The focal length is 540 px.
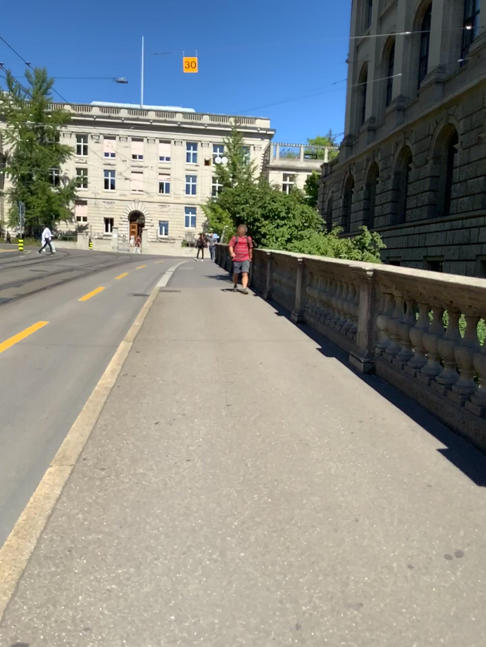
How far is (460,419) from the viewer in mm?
3680

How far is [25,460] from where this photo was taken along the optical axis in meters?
3.37

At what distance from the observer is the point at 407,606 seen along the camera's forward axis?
2.01 meters

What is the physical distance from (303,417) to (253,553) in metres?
1.75

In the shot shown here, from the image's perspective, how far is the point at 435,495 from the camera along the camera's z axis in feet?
9.30

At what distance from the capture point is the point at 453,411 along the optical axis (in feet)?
12.5

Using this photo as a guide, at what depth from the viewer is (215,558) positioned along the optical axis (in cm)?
229

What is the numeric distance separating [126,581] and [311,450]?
160cm

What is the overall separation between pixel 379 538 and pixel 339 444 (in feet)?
3.53

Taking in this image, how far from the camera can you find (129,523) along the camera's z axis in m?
2.55

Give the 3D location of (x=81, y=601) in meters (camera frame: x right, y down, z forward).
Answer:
(-0.61, 1.05, 2.01)

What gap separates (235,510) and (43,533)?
0.91 metres

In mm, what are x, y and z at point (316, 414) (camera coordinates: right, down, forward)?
(546, 702, 4059)

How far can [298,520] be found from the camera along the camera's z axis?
2.61 m

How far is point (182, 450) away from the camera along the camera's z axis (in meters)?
3.38

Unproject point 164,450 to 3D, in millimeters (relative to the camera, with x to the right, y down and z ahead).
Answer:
(-496, 802, 3357)
